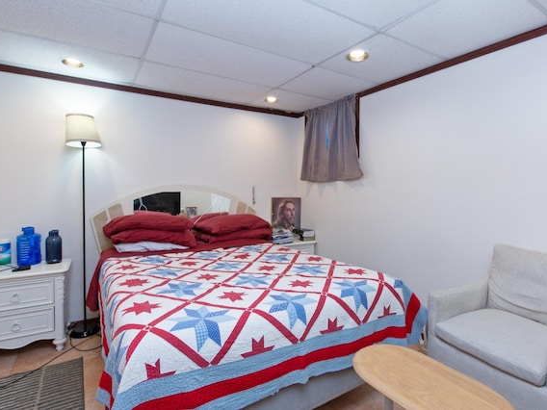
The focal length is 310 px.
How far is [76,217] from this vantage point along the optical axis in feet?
9.27

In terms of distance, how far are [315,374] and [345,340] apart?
249 millimetres

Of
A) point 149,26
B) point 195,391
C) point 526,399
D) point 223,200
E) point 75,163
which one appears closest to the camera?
point 195,391

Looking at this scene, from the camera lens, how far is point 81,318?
2.88m

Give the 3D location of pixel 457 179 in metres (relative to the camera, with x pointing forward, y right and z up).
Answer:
(2.52, 1.48, 0.21)

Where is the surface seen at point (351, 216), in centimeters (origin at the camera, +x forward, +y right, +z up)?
(344, 87, -12)

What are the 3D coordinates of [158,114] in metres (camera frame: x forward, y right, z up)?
(3.22, -1.23, 0.97)

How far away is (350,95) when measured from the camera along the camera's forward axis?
133 inches

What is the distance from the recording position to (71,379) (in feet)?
6.67

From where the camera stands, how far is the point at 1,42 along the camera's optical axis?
2.13m

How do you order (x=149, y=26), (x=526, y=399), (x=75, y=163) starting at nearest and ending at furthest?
(x=526, y=399)
(x=149, y=26)
(x=75, y=163)

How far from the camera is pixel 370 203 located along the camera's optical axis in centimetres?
323

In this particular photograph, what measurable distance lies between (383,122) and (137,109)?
2.50 m

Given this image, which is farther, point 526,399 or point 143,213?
point 143,213

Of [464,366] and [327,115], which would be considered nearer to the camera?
[464,366]

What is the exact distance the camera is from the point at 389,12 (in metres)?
1.83

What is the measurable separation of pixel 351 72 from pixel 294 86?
59 cm

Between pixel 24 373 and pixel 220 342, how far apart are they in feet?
5.87

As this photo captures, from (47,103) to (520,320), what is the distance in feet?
13.1

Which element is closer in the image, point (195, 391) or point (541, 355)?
point (195, 391)

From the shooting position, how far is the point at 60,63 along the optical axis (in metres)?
2.47

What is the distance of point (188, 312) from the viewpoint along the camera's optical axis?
143 cm

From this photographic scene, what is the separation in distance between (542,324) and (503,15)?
1.89 m
